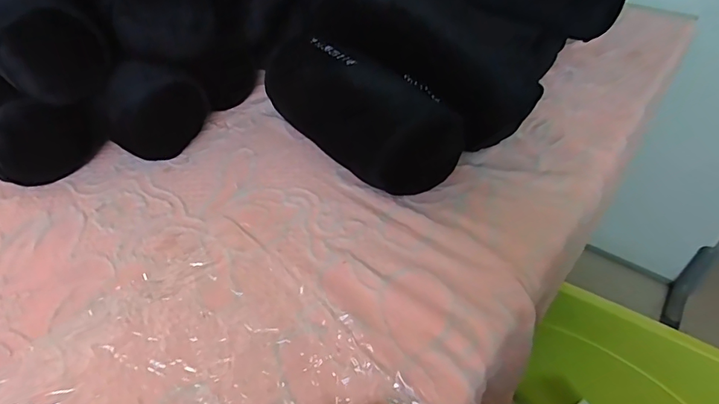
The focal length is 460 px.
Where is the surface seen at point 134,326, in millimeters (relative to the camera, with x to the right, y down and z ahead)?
(-173, 96, 339)

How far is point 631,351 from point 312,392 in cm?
68.9

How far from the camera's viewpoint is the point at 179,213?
49.2 centimetres

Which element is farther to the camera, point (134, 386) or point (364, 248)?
point (364, 248)

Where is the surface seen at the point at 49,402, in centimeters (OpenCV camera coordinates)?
(-21.0, 13.6, 29.5)

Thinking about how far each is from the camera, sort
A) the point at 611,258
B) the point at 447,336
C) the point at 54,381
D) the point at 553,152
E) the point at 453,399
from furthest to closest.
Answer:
the point at 611,258, the point at 553,152, the point at 447,336, the point at 453,399, the point at 54,381

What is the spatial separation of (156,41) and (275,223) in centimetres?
24.5

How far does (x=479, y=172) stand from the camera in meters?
0.573

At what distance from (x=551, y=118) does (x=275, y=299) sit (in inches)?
18.74

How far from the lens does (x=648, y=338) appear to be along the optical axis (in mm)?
790

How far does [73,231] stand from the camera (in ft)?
1.498

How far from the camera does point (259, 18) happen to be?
2.021 feet

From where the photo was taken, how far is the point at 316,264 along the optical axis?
17.72 inches

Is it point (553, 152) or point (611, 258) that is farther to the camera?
point (611, 258)

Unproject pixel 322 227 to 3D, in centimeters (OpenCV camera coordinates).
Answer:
(-4.1, 2.8, 49.2)

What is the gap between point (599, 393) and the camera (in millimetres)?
884

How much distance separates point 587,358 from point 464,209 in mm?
533

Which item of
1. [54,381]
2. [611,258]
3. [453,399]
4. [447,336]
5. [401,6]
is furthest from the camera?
[611,258]

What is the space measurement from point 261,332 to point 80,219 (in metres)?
0.264

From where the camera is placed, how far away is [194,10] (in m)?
0.509

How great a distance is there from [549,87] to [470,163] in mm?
252

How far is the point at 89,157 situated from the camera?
53.9 cm

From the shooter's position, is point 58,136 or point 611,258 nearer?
point 58,136
